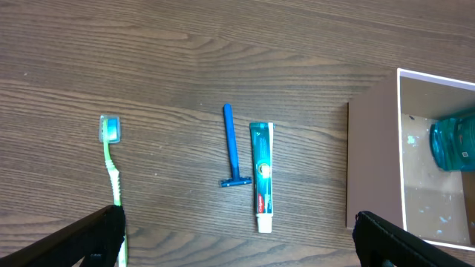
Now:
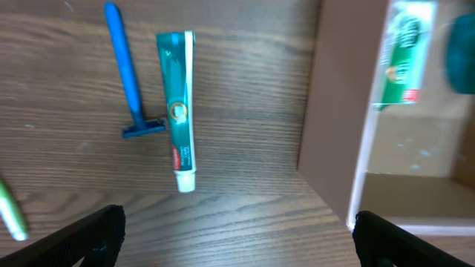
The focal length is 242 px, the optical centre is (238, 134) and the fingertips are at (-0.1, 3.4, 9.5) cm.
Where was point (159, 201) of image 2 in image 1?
[237, 245]
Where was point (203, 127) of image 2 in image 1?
[275, 185]
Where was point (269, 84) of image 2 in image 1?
[320, 158]
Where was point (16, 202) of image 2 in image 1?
[127, 235]
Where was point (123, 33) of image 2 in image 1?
[232, 120]
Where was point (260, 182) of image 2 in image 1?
[318, 234]
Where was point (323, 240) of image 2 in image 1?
out of view
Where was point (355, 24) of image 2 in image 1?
[378, 120]
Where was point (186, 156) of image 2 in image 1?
[268, 201]
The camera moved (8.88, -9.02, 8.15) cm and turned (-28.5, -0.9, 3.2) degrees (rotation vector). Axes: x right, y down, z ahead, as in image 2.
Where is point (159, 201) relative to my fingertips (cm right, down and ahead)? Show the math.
In image 1: (237, 245)
Lens distortion: small
Corrected for the turn = (237, 245) rotated by (28.5, 0.9, -3.2) degrees = (243, 118)
Disparity in x = 243 − 159 = 84 px
Pixels from centre = 243 − 238 = 5 px
Depth = (focal length × move right − pixels from centre × move ahead) / disparity = (242 × 8.88 − 5 × 8.15) / 84 = (2148.96 − 40.75) / 84 = 2108.21 / 84 = 25.1 cm
Right of the camera = (x − centre x) × depth / focal length = (159 − 238) × 25.1 / 242 = -8.2 cm
Down from the camera = (y − centre y) × depth / focal length = (201 − 134) × 25.1 / 242 = 6.9 cm
Offset = (right, down, depth) − fingertips = (-8.2, 6.9, 25.1) − (-0.1, 3.4, 9.5) = (-8.1, 3.5, 15.6) cm
Between the fingers? no
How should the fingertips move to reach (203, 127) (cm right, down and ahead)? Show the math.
In image 1: (275, 185)
Lens distortion: small
Corrected for the turn = (275, 185) rotated by (28.5, 0.9, -3.2) degrees = (279, 60)
Disparity in x = 279 − 203 = 76 px
Pixels from centre = 279 − 238 = 41 px
Depth = (focal length × move right − pixels from centre × move ahead) / disparity = (242 × 8.88 − 41 × 8.15) / 76 = (2148.96 − 334.15) / 76 = 1814.81 / 76 = 23.9 cm
Right of the camera = (x − centre x) × depth / focal length = (203 − 238) × 23.9 / 242 = -3.5 cm
Down from the camera = (y − centre y) × depth / focal length = (127 − 134) × 23.9 / 242 = -0.7 cm
Offset = (right, down, depth) − fingertips = (-3.5, -0.7, 23.9) − (-0.1, 3.4, 9.5) = (-3.4, -4.1, 14.4) cm
Between the fingers? no
